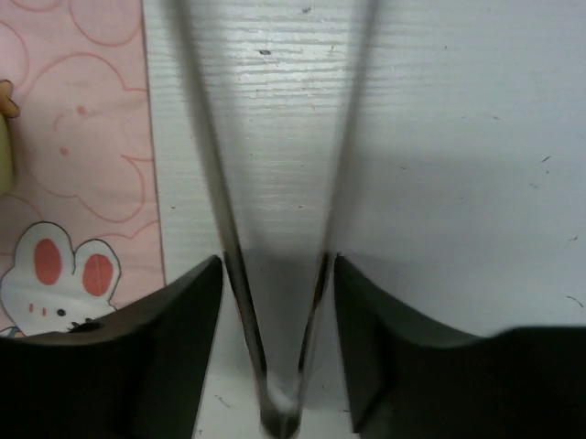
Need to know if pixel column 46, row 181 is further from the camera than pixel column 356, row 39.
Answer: Yes.
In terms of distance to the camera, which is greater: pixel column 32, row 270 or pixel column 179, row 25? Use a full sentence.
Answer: Of the pair pixel column 32, row 270 and pixel column 179, row 25, the one farther out is pixel column 32, row 270.
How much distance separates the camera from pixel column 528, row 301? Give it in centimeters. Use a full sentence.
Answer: Pixel column 528, row 301 is at a depth of 16.0 cm.
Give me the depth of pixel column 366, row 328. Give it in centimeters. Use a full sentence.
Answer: The distance from the camera to pixel column 366, row 328 comes out to 8.2 cm.
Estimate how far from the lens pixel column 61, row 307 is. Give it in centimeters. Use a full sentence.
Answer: From where the picture was taken, pixel column 61, row 307 is about 18.4 cm away.
